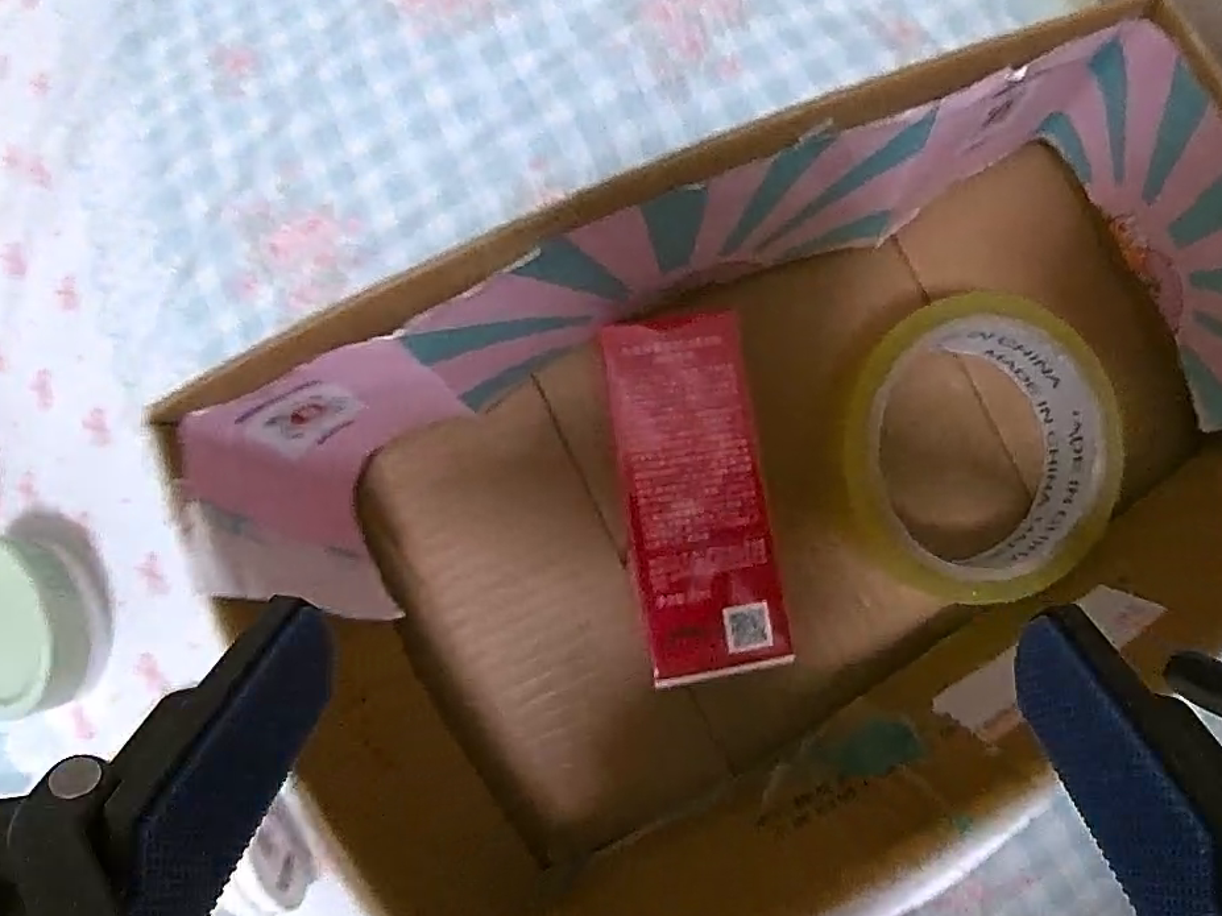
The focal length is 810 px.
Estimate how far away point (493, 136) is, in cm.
27.9
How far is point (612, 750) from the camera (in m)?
0.241
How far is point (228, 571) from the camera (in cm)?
16.2
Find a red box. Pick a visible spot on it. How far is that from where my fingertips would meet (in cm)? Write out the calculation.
Where the fingertips would meet: pixel (676, 590), depth ≈ 13.1 cm
Red box: pixel (674, 376), depth ≈ 22.7 cm
Forward = object depth - fingertip depth = 22.7 - 13.1 = 9.6 cm
Right of the fingertips ≈ -0.1 cm
Down from the fingertips ≈ -3.6 cm
Straight-line distance = √(forward² + right² + down²) = √(9.6² + (-0.1)² + (-3.6)²) = 10.3 cm
